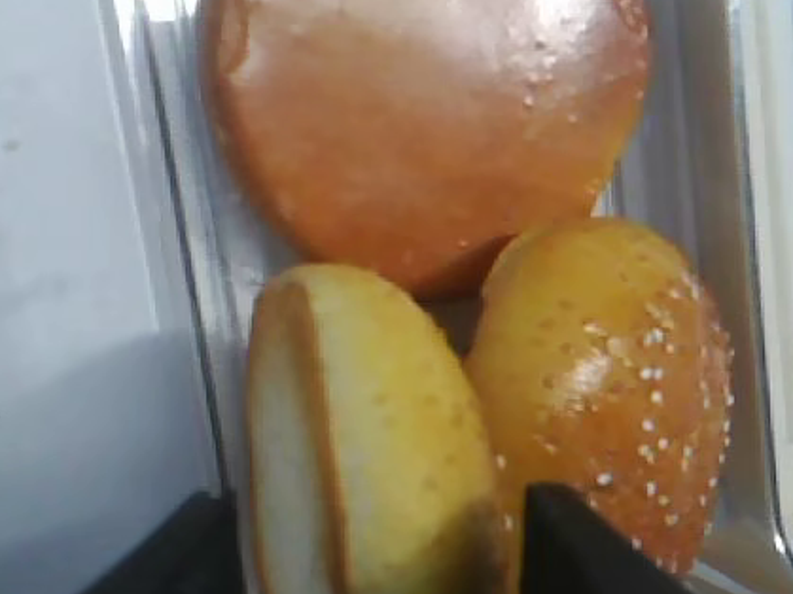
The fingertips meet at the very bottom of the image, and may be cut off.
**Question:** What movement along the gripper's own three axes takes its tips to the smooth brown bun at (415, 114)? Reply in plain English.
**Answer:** To get to the smooth brown bun at (415, 114): 0.8 centimetres to the right, 5.2 centimetres up and 8.3 centimetres forward.

